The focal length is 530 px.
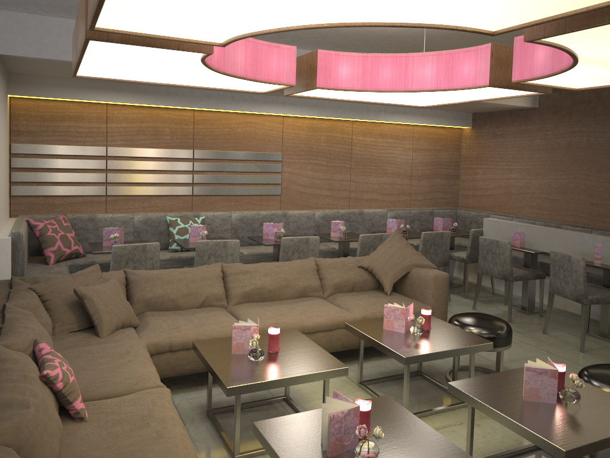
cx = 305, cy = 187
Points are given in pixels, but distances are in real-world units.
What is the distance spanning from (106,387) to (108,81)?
356 centimetres

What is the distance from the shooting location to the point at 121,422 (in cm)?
215

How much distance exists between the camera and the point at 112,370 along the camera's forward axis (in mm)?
2638

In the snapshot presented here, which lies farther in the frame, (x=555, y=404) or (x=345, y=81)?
(x=345, y=81)

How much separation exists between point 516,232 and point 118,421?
4.38m

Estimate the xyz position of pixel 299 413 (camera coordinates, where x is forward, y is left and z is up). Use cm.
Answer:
(223, 2, -96)

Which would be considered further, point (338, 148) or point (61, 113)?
point (338, 148)

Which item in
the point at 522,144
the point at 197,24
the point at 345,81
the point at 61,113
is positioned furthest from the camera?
the point at 522,144

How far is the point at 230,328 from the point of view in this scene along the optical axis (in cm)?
338

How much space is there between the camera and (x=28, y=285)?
3246 mm

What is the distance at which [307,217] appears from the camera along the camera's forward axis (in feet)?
20.7

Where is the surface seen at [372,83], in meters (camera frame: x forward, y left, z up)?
(3.14, -0.40, 0.62)

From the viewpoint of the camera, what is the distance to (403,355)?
293cm

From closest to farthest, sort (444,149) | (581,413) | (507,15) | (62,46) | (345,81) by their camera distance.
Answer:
(507,15) → (581,413) → (345,81) → (62,46) → (444,149)

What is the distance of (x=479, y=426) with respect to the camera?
300cm

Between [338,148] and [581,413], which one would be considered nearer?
[581,413]

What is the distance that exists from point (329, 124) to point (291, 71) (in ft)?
11.8

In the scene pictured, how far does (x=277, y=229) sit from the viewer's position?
525 centimetres

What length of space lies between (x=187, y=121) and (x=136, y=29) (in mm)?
4088

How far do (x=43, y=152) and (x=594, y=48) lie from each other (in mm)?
4902

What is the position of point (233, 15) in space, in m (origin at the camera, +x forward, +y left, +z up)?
(1.56, 0.21, 0.51)

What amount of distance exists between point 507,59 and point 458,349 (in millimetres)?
1658

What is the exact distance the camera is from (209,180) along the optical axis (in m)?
5.93
